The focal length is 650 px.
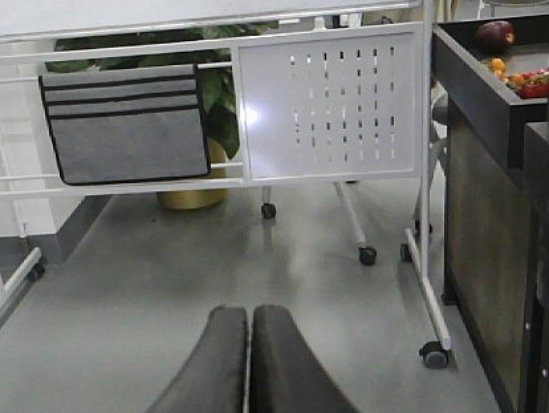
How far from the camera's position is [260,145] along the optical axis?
167.2cm

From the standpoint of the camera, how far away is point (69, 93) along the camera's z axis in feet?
5.307

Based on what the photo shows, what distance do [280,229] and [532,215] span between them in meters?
1.356

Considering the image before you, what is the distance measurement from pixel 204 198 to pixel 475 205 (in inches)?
52.71

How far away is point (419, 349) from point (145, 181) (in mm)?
817

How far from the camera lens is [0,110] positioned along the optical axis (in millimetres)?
2029

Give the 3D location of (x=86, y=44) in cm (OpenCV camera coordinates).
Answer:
(-49.7, -42.9, 171.6)

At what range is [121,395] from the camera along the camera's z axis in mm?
1582

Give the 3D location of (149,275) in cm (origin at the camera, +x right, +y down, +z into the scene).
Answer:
(-40.5, 22.4, 211.4)

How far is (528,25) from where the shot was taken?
1.593 m

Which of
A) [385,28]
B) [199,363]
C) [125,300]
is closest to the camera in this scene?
[199,363]

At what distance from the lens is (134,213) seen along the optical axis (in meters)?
2.603

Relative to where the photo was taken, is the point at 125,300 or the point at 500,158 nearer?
the point at 500,158

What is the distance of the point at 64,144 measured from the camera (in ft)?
5.502

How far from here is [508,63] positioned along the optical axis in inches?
57.18

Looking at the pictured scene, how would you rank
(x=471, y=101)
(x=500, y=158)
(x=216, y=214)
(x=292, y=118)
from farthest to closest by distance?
(x=216, y=214)
(x=292, y=118)
(x=471, y=101)
(x=500, y=158)

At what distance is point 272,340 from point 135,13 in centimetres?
155.3

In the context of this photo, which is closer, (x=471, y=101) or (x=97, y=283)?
(x=471, y=101)

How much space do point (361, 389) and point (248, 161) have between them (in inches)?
24.45

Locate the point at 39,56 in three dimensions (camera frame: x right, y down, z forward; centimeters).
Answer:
(-57.3, -36.6, 157.6)

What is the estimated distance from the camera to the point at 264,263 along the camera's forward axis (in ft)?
6.982

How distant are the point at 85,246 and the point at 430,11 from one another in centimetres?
146.9

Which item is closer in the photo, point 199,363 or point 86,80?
point 199,363
